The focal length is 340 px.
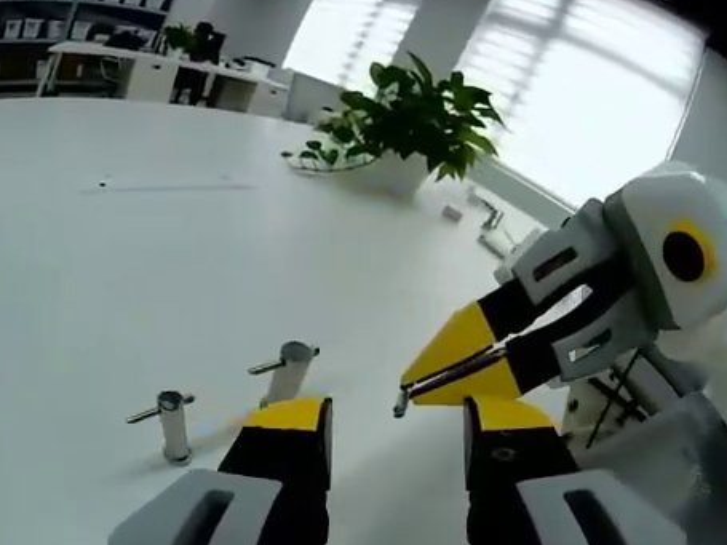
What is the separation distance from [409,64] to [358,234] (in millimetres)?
2554

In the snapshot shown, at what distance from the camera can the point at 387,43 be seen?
103.70 inches

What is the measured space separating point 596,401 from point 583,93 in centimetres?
206.8

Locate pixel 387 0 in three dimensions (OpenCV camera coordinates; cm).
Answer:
(17.5, -267.6, 255.6)

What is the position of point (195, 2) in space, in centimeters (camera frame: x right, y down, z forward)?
(-243.1, -360.5, 310.2)

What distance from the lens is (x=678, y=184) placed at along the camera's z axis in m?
0.082

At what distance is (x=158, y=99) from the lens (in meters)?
2.013

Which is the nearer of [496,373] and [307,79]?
[496,373]

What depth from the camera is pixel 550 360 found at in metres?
0.133

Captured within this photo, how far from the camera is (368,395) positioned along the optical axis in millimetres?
274

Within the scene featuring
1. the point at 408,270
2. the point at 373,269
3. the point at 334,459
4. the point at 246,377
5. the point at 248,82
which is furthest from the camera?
the point at 248,82

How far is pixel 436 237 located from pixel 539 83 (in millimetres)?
2026

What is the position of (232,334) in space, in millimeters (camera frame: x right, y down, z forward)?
(-111, 53, 268)

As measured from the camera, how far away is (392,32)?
8.489 feet

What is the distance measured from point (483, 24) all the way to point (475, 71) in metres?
0.440

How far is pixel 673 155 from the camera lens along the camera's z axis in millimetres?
1399

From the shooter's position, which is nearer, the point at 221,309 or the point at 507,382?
the point at 507,382

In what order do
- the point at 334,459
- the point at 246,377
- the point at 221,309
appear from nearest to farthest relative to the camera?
the point at 334,459
the point at 246,377
the point at 221,309

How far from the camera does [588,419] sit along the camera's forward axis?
1.484 meters

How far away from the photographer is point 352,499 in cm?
18.7

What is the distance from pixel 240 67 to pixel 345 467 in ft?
12.037

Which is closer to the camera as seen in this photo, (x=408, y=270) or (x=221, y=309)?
(x=221, y=309)

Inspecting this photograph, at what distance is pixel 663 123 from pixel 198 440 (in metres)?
2.622
